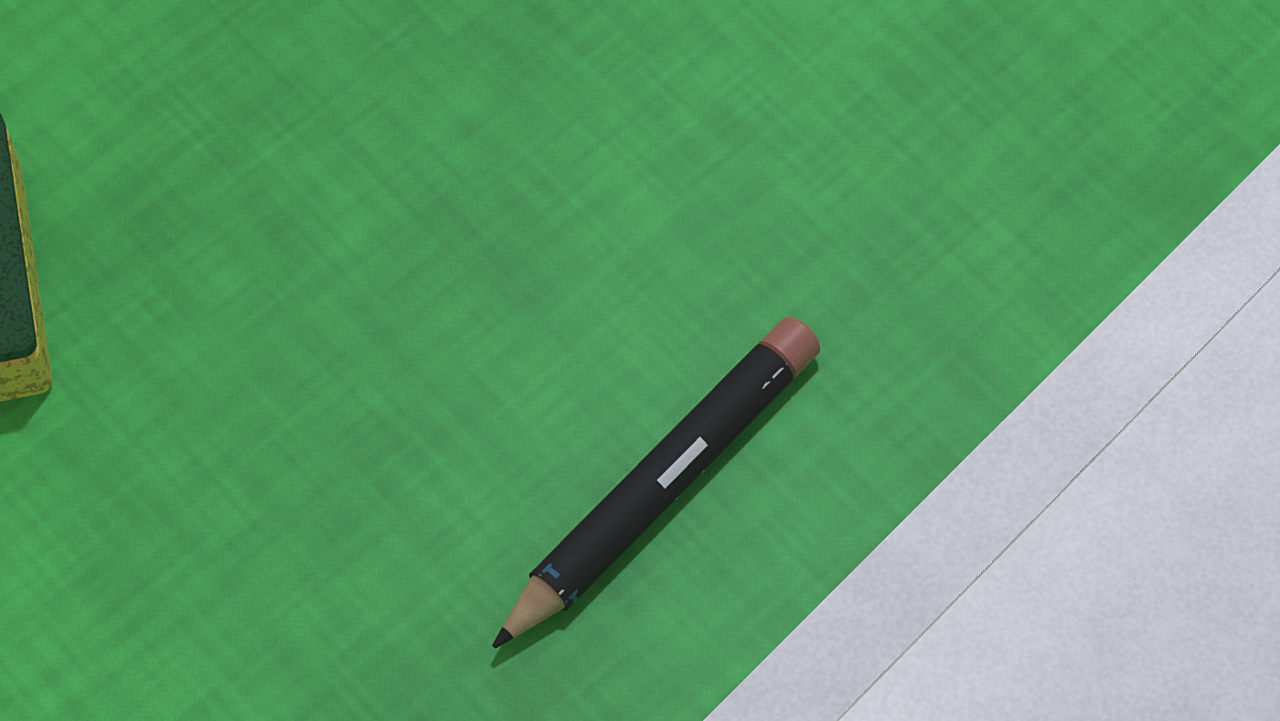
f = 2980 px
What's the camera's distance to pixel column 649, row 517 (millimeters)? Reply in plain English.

The estimated depth of pixel column 649, row 517 from the camera is 695 millimetres.

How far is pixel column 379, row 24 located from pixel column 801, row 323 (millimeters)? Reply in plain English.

In the real scene, pixel column 379, row 24 and pixel column 801, row 323 are separated by 140 millimetres, point to point.

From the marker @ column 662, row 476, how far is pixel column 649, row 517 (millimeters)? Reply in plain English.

The distance of the marker @ column 662, row 476 from pixel column 649, row 517 is about 10 millimetres.

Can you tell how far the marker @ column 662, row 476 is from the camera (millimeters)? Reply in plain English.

The marker @ column 662, row 476 appears at a camera distance of 696 millimetres.

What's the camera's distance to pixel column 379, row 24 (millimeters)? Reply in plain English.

In this image, the depth of pixel column 379, row 24 is roughly 764 millimetres.

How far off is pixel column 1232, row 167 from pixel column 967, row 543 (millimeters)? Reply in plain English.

The 3D distance between pixel column 967, row 543 and pixel column 1232, row 167 comes to 395 millimetres.

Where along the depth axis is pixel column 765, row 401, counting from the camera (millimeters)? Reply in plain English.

Seen from the camera, pixel column 765, row 401 lies at a depth of 708 millimetres.

